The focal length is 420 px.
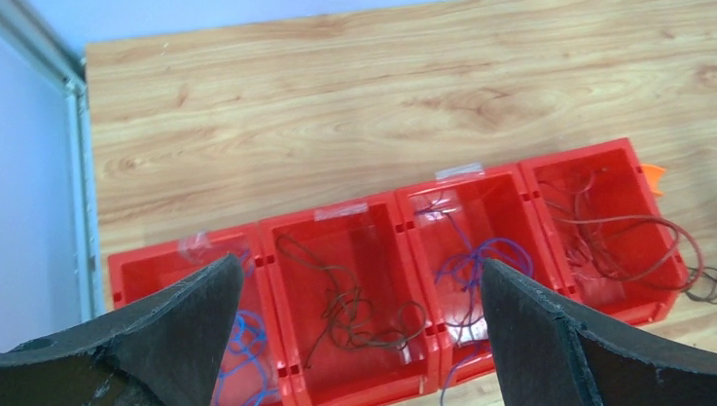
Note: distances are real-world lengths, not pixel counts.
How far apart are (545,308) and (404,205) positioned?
269 millimetres

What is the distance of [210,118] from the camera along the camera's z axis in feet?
1.508

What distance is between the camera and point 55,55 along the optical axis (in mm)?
452

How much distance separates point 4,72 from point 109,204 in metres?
0.153

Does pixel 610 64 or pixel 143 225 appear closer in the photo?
pixel 143 225

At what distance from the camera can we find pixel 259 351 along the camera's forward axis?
1.292ft

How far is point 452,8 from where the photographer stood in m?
0.527

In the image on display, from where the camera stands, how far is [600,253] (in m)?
0.449

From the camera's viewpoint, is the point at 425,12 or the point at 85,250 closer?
the point at 85,250

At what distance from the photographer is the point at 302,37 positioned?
497 mm

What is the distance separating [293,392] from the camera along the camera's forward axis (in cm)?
31.9

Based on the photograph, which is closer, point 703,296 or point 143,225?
point 143,225

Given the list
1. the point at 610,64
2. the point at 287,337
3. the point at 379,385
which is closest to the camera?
the point at 287,337

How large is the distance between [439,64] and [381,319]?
0.991 feet

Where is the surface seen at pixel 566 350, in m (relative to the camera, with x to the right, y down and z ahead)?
(0.044, 0.031, 0.087)

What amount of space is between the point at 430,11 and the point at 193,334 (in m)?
0.512

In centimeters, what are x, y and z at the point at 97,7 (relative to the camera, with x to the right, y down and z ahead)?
(-26.4, -19.8, 43.2)

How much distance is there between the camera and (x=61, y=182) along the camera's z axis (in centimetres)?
46.0

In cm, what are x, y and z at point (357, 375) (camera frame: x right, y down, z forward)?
(-0.1, 16.4, 39.4)

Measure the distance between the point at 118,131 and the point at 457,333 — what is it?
0.409 m

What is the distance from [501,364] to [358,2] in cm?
47.6

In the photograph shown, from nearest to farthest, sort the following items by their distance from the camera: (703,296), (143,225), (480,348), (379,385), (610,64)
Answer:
1. (379,385)
2. (480,348)
3. (143,225)
4. (703,296)
5. (610,64)

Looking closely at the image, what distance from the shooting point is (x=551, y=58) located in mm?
518
